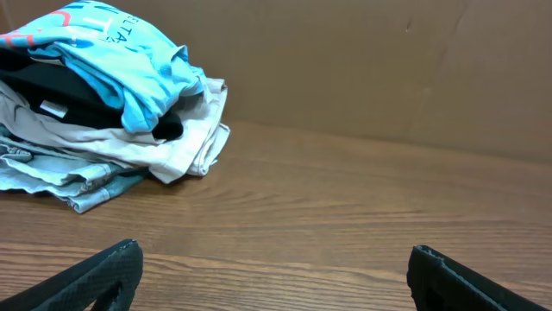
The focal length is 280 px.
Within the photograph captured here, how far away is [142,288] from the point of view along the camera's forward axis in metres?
0.252

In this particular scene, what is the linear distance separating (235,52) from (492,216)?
53.2 centimetres

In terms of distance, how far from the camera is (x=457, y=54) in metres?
0.565

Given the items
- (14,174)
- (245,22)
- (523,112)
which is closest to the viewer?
(14,174)

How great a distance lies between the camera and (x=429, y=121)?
0.647 metres

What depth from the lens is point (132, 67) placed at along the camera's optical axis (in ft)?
1.060

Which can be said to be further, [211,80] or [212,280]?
[211,80]

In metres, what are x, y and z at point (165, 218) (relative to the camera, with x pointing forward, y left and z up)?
(0.331, 0.133, -0.073)

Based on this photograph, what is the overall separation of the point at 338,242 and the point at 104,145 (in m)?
0.298

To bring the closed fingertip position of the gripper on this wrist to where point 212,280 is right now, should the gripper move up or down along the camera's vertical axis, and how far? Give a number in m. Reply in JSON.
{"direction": "down", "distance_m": 0.087}

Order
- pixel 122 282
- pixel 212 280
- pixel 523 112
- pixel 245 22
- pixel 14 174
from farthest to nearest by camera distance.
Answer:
pixel 523 112, pixel 245 22, pixel 14 174, pixel 212 280, pixel 122 282

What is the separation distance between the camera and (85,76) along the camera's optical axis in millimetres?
310

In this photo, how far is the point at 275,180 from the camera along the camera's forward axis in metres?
0.438

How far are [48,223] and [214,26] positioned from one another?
394 millimetres

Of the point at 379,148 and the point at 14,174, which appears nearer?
the point at 14,174

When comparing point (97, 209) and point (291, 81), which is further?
point (291, 81)

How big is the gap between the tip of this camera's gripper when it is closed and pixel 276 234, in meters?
0.253

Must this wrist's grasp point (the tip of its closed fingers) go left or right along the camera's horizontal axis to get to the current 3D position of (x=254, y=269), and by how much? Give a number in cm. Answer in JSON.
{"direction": "left", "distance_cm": 2.3}

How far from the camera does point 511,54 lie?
574mm

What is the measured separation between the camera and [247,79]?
0.565 meters

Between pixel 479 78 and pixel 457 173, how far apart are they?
0.214m

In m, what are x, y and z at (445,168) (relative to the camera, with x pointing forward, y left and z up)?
(0.588, -0.355, -0.025)

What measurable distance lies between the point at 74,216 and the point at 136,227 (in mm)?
70

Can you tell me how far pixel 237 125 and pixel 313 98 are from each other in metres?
0.171

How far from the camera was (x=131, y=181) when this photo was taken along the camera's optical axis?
35.9cm

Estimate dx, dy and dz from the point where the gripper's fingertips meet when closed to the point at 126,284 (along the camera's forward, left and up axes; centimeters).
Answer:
(-0.9, 4.6, -0.6)

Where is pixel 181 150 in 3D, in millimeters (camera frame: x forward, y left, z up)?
(370, 126, 7)
